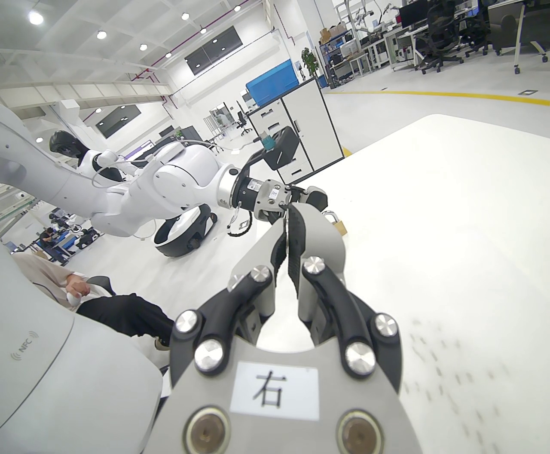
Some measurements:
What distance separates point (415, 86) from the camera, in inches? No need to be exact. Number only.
128
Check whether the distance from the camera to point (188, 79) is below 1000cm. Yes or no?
Yes
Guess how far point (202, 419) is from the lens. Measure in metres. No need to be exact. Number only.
0.04
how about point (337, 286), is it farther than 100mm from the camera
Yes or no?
No
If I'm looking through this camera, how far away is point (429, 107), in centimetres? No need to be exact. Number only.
238
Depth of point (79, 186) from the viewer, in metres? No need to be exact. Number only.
0.40
